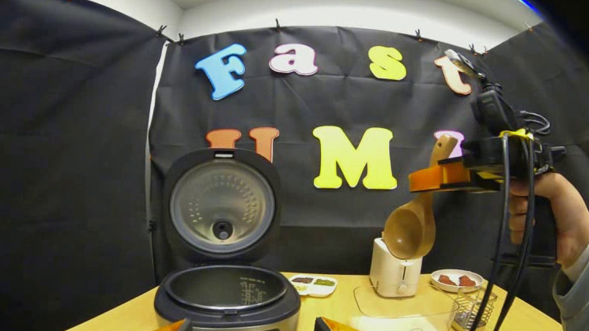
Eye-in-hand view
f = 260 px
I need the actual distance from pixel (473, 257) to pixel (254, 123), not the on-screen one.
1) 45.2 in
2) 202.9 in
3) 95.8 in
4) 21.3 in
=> 1
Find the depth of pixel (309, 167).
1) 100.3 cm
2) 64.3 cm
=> 1
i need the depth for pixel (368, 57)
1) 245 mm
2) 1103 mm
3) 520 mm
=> 2
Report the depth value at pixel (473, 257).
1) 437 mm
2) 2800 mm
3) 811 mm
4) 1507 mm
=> 3
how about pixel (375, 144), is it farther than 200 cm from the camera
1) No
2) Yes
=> 1
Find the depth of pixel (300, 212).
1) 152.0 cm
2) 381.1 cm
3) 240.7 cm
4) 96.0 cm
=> 4
